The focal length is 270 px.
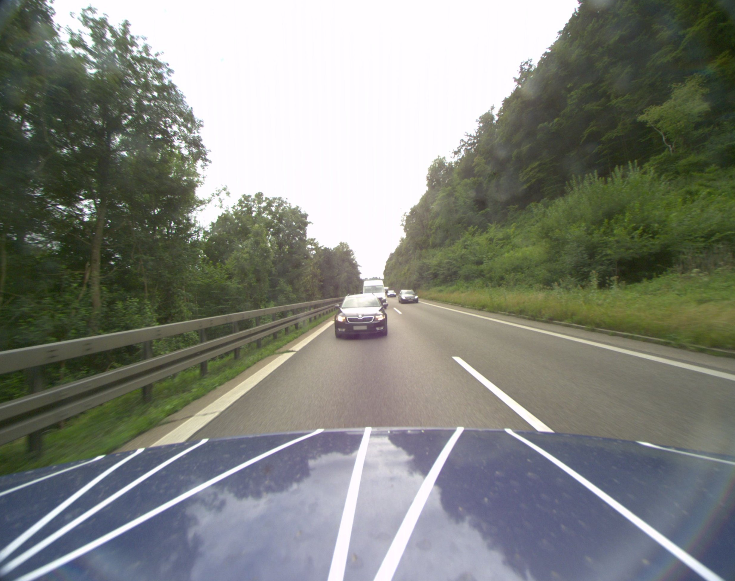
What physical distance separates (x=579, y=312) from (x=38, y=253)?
61.0ft

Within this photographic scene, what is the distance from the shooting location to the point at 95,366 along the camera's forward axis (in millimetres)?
3190

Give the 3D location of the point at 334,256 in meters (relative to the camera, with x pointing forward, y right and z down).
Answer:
(49.10, -5.98, -6.07)

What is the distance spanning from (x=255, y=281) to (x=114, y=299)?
10930 mm

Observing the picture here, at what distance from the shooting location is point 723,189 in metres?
24.8

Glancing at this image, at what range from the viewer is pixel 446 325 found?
12130mm

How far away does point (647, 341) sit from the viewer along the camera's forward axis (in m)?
6.86

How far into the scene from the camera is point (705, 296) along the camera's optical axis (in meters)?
8.82

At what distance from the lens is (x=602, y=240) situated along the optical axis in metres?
15.8

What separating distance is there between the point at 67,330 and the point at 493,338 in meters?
11.5

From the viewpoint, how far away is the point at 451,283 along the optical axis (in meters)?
36.2

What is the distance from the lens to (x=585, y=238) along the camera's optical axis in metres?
16.1

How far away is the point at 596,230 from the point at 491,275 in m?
9.62

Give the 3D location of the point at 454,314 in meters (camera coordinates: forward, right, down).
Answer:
(17.40, 5.58, 1.53)

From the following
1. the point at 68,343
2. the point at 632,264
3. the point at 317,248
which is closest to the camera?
the point at 68,343

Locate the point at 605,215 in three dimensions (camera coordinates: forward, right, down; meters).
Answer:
(17.00, 14.93, -4.67)

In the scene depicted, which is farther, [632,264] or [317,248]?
[317,248]

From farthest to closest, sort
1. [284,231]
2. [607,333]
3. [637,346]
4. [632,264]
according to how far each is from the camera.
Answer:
[284,231] > [632,264] > [607,333] > [637,346]

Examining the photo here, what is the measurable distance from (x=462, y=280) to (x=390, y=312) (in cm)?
1528

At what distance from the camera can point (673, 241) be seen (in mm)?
12949

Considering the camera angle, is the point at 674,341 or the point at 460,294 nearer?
the point at 674,341

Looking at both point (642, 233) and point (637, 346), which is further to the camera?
point (642, 233)

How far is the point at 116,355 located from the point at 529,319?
44.1ft
